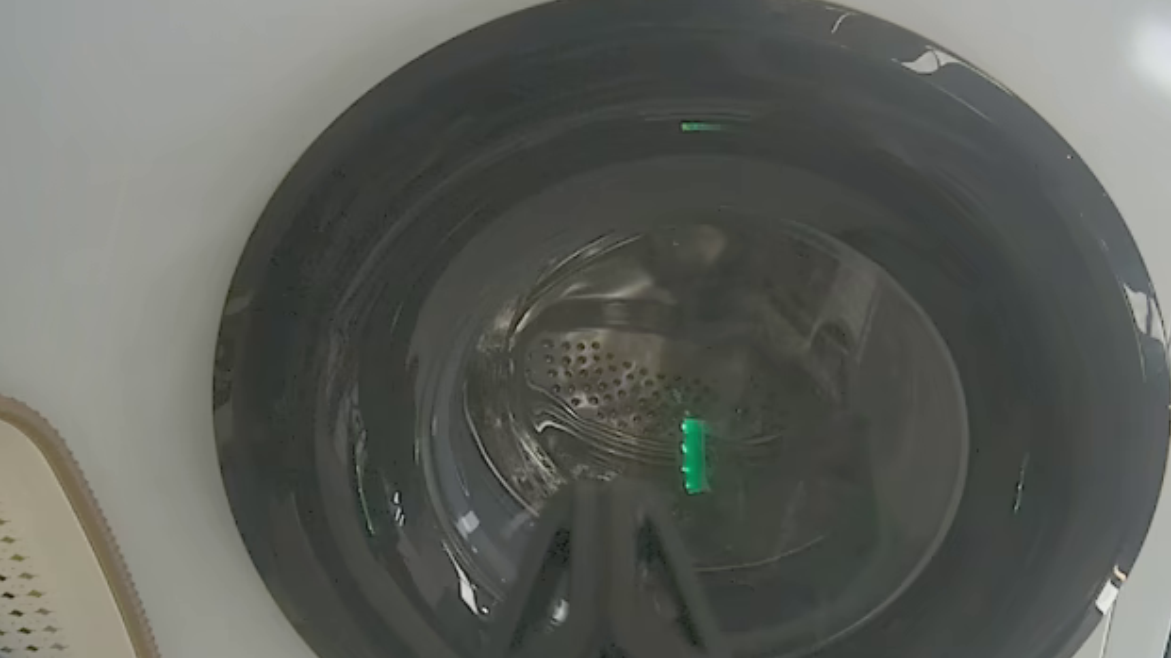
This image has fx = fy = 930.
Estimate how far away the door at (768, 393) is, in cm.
45.5
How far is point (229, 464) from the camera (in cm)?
49.0
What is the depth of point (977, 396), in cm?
47.8
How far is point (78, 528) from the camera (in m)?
0.515
